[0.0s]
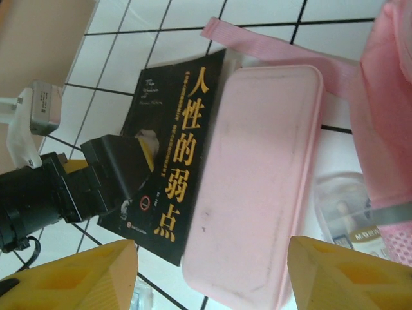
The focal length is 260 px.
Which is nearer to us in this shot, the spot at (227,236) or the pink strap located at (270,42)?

spot at (227,236)

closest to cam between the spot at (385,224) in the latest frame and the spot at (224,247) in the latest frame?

spot at (385,224) in the latest frame

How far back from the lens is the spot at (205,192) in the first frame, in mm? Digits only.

228

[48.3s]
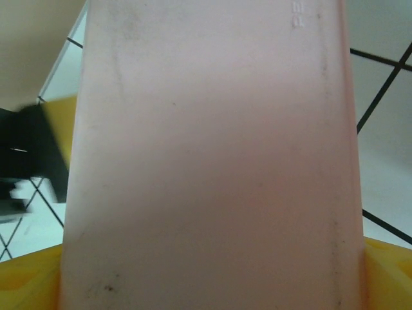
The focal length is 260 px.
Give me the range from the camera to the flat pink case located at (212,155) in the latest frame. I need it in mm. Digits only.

68

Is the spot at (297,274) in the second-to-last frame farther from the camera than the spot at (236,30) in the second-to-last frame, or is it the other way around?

spot at (236,30) in the second-to-last frame

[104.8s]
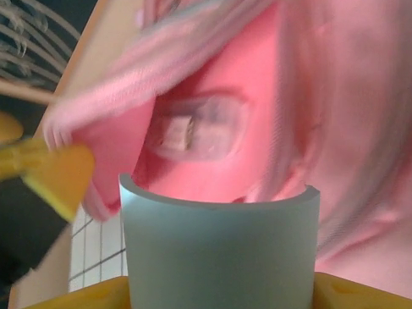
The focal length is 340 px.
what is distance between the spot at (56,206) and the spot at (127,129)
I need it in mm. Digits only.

59

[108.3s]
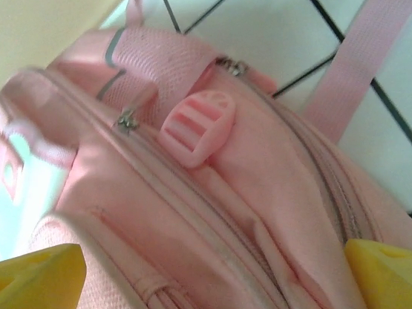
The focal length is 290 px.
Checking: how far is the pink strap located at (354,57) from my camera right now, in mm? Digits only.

174

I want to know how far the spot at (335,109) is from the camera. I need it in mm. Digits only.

176

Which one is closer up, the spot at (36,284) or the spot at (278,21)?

spot at (36,284)

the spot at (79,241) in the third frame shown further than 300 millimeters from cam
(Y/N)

Y

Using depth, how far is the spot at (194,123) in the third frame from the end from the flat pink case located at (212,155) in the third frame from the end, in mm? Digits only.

10

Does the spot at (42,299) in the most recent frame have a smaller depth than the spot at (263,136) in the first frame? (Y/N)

Y

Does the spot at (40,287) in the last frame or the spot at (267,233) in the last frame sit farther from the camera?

spot at (267,233) in the last frame

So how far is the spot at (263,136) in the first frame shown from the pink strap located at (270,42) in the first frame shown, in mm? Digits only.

115

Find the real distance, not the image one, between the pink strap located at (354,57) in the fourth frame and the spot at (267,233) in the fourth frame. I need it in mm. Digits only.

126

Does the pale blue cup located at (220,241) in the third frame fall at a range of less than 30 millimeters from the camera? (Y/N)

N

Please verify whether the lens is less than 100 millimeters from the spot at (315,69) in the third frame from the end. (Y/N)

Y

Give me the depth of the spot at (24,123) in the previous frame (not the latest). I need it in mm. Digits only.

787

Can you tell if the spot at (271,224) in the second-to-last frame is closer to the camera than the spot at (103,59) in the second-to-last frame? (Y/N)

Y

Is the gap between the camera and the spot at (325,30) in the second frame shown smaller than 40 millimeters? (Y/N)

N

